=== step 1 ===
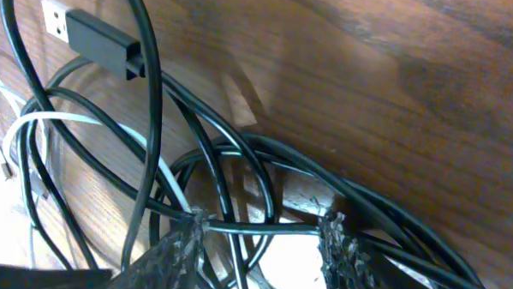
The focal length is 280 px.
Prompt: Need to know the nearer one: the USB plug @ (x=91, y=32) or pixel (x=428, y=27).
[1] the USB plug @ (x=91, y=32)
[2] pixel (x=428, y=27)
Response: [2]

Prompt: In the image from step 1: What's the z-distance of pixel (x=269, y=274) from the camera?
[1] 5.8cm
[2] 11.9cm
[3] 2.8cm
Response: [2]

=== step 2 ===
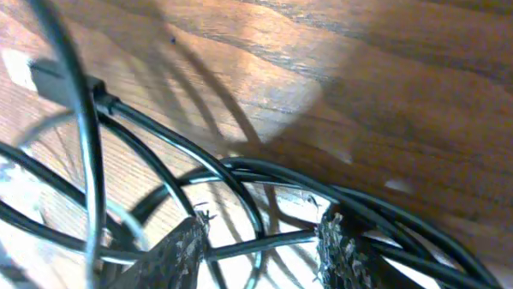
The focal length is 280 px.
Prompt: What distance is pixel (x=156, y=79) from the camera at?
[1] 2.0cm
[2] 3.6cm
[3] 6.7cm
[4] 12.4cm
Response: [4]

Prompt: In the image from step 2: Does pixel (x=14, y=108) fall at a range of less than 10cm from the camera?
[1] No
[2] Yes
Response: [1]

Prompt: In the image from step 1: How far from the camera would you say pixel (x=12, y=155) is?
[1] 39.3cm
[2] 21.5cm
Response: [2]

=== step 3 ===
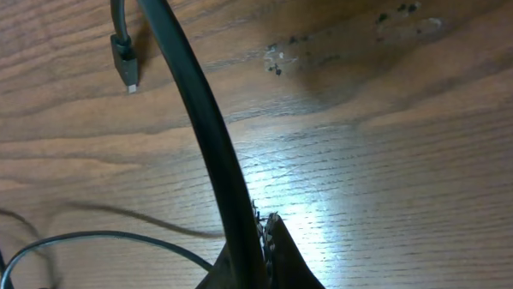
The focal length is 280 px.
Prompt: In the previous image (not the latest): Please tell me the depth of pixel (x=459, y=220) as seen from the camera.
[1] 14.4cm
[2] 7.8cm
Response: [2]

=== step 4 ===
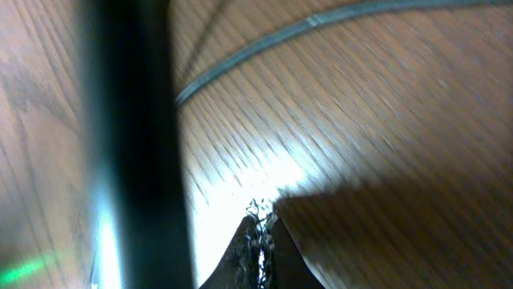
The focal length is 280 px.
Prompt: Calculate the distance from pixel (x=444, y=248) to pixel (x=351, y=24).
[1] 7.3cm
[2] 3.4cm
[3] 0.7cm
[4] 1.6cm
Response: [1]

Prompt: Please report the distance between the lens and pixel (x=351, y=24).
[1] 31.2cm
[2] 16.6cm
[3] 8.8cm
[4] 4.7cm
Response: [3]

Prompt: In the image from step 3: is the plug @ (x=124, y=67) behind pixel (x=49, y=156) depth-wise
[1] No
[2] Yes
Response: [1]

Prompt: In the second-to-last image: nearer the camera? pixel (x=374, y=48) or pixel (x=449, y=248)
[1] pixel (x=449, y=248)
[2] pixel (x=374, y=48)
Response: [2]

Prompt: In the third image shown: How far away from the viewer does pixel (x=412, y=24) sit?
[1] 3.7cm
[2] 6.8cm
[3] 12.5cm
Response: [3]

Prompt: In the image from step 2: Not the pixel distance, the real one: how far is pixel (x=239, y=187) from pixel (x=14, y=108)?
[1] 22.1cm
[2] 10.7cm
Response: [1]

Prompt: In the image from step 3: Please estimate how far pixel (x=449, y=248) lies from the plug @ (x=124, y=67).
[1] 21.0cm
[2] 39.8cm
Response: [1]

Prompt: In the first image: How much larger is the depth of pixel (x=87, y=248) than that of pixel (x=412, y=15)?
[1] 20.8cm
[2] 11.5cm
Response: [2]

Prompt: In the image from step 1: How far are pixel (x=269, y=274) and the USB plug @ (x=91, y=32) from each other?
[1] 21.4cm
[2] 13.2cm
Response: [2]

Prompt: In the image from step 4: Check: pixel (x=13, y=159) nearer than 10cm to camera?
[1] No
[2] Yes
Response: [1]

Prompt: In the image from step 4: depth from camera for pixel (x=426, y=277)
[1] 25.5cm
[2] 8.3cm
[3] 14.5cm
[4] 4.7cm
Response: [2]

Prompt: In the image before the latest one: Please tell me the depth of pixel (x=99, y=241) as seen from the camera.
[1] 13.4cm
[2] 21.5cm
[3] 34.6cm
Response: [2]

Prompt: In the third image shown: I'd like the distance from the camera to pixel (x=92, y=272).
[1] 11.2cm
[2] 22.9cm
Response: [2]

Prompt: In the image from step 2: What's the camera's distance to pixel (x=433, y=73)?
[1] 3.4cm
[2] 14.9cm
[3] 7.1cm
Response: [3]

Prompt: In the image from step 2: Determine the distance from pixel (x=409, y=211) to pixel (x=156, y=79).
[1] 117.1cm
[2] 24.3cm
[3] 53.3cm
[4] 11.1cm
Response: [4]

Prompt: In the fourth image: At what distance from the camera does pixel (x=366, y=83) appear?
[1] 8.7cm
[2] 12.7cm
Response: [1]

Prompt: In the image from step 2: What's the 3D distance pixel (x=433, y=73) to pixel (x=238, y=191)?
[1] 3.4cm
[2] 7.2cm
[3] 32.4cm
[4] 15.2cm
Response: [2]

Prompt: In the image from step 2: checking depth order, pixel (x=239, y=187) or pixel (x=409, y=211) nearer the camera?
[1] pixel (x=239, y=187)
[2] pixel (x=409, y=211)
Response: [2]

